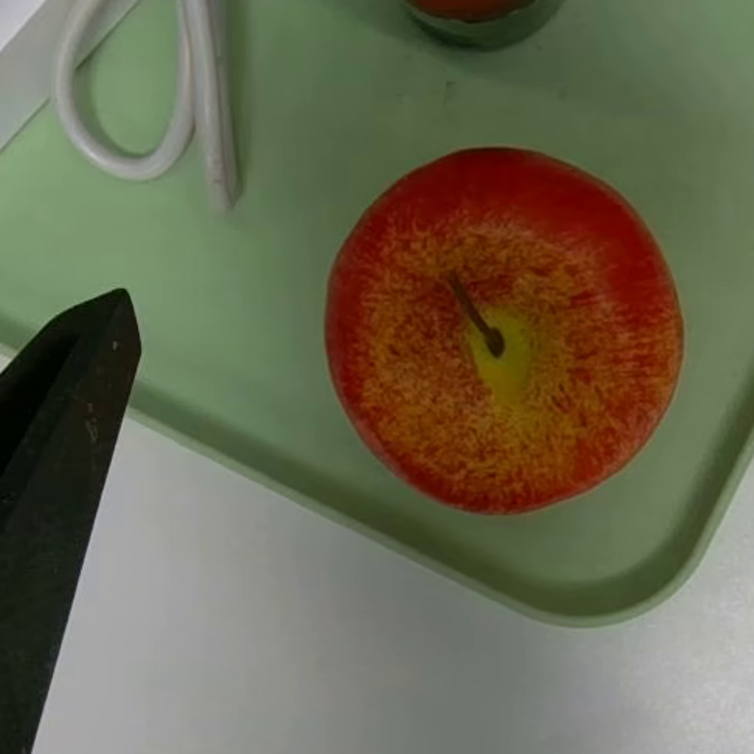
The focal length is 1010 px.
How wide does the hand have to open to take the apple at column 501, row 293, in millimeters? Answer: 70 mm
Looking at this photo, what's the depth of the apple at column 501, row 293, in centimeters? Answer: 19.9 cm
